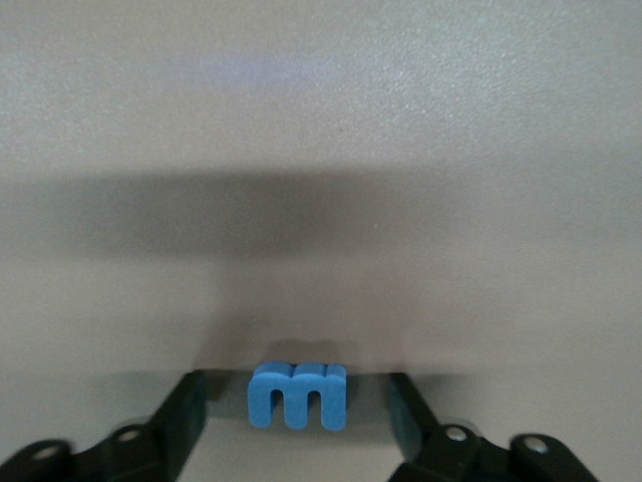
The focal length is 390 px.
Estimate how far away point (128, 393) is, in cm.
15.1
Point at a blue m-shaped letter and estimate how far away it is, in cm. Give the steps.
Location: (295, 382)
Opposite edges: (248, 393), (345, 397)
Size in pixels = √((345 − 248)² + (397 − 393)²) = 97 px
Real size ≈ 3.4 cm
Depth = focal length × real size ÷ size in pixels = 390 × 3.4 ÷ 97 = 13.7 cm
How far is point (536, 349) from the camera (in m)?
0.137
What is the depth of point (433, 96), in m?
0.118
